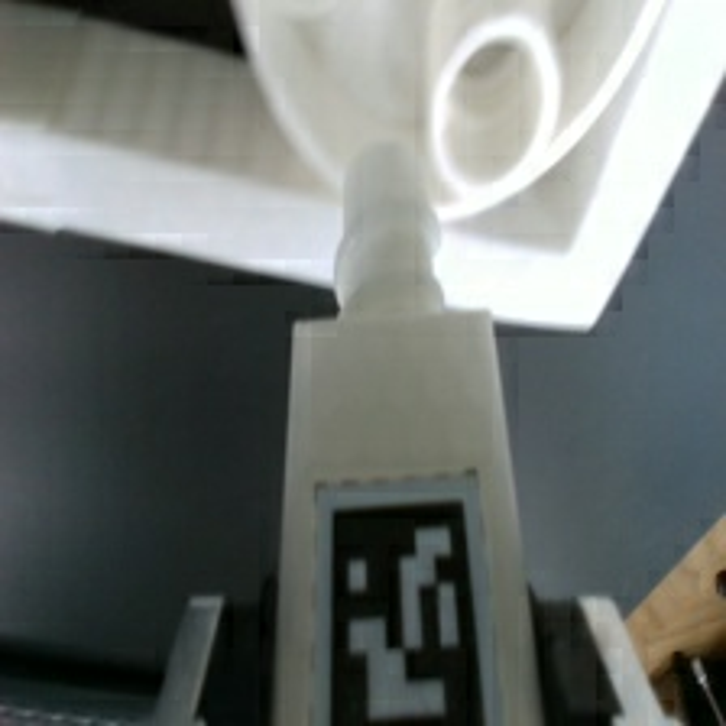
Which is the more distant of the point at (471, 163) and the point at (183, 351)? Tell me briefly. Farther: the point at (183, 351)
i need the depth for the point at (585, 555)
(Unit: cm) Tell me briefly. Maybe 31 cm.
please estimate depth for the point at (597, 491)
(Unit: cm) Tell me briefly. Around 28 cm.
